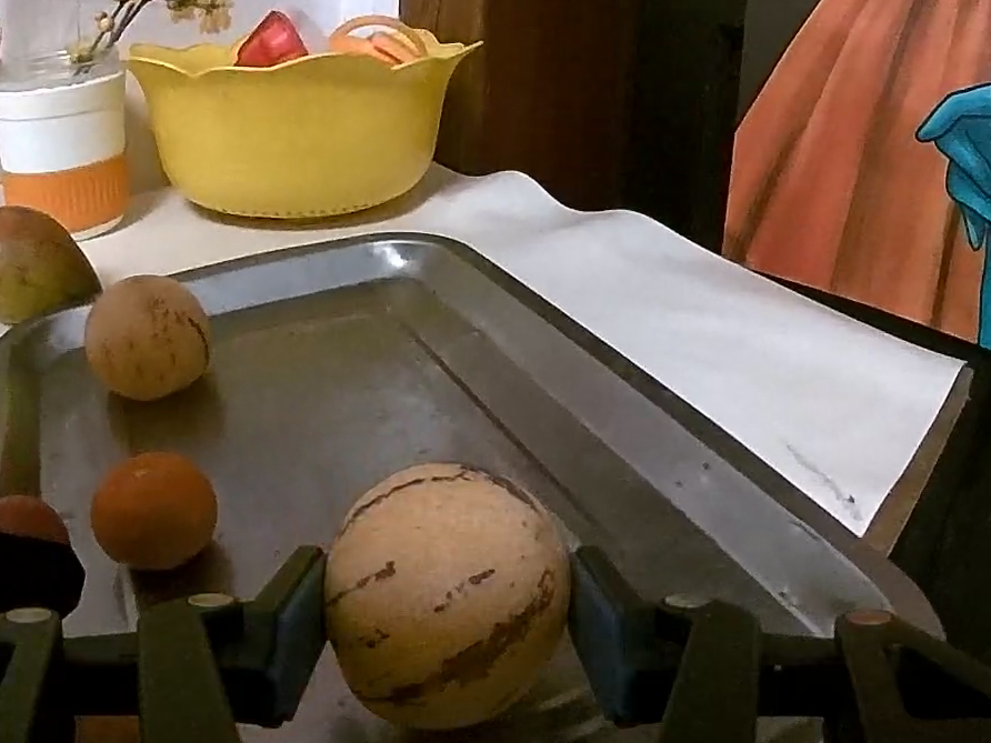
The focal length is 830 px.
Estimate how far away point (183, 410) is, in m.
0.279
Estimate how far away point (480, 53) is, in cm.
55.2
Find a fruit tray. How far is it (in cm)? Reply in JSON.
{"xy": [362, 360], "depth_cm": 30.6}
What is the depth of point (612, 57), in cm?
66.3
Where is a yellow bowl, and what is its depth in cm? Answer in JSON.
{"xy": [326, 134], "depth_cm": 42.9}
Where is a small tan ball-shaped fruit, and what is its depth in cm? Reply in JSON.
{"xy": [449, 571], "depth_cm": 12.9}
